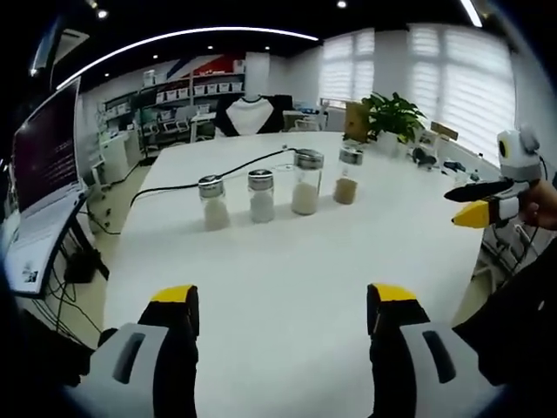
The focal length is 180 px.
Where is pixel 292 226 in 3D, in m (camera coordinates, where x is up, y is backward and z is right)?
(-0.036, -0.340, 0.015)

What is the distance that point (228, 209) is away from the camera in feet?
1.239

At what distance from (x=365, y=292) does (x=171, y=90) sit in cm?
521.2

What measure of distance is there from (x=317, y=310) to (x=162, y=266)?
240mm

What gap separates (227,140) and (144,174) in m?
2.504

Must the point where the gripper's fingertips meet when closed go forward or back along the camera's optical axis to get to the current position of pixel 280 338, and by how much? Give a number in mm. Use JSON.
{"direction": "forward", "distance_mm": 44}

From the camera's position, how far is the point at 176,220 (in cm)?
33.3

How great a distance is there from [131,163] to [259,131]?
3.072m

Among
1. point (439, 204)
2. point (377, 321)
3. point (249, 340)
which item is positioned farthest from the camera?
point (439, 204)

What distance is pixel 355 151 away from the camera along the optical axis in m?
0.367

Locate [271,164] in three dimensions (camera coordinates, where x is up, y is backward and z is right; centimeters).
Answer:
(14.8, -61.2, -4.6)

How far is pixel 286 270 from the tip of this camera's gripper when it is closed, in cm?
13.7

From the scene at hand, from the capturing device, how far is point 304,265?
264 mm

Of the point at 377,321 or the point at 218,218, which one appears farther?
the point at 218,218

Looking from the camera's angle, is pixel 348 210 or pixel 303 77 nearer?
pixel 348 210

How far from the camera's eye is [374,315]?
7.7 centimetres

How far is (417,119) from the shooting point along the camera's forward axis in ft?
2.371

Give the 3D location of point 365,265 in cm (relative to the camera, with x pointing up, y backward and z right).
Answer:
(-9.2, -26.2, 13.0)

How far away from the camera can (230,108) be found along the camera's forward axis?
3.539 ft

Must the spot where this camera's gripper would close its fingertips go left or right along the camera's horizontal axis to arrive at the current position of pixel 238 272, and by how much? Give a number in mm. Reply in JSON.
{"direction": "left", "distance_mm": 63}

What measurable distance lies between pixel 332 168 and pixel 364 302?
0.490 meters

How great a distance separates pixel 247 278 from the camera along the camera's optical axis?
239mm

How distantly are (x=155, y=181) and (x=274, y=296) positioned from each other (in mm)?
531

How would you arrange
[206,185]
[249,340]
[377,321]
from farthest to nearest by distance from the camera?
[206,185] → [249,340] → [377,321]

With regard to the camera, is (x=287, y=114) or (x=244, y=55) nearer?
(x=287, y=114)

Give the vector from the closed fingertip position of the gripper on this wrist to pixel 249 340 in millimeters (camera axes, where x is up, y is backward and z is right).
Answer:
(-98, -39, -37)

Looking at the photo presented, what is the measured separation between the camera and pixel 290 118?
115.97 inches
